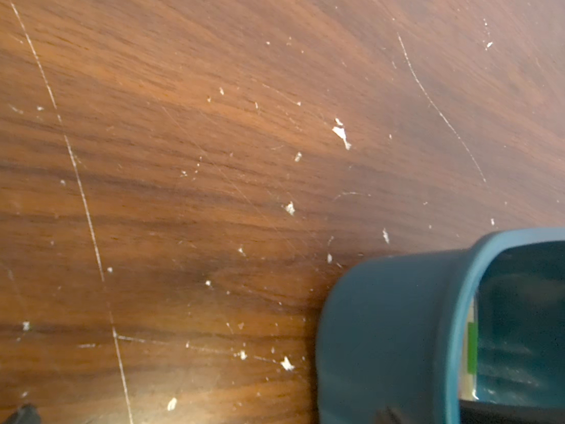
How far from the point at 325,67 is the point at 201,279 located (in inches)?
4.90

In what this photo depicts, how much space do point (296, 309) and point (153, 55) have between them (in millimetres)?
120

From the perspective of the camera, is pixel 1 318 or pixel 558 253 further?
pixel 558 253

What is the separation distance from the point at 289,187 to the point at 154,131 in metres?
0.069

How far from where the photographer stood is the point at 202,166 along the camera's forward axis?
0.452ft

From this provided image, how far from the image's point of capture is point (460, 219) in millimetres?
275

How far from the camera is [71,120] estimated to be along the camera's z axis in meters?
0.104

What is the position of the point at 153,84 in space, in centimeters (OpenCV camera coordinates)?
(-5.0, -4.6, 12.5)

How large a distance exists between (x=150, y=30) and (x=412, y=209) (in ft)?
0.587

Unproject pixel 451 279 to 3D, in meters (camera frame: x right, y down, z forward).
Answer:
(0.050, 0.019, 0.121)

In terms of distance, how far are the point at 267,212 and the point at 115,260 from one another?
2.78 inches

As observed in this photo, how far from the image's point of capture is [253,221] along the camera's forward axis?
0.501 ft

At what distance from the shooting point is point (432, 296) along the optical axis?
0.125 meters

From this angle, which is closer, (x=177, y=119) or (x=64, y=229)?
(x=64, y=229)

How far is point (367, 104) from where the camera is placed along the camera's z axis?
214mm

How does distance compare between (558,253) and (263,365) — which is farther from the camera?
(558,253)

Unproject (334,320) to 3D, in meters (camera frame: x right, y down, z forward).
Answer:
(0.020, 0.043, 0.155)

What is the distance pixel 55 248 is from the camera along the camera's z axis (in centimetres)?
9.9

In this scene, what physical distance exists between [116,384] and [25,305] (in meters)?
0.039

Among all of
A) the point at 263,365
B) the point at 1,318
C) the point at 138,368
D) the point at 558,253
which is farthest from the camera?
the point at 558,253

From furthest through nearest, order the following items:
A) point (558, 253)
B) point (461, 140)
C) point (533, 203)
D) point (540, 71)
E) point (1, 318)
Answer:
point (540, 71) > point (533, 203) > point (461, 140) > point (558, 253) > point (1, 318)

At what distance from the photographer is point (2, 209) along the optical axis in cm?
8.9

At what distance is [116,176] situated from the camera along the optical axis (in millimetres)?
113
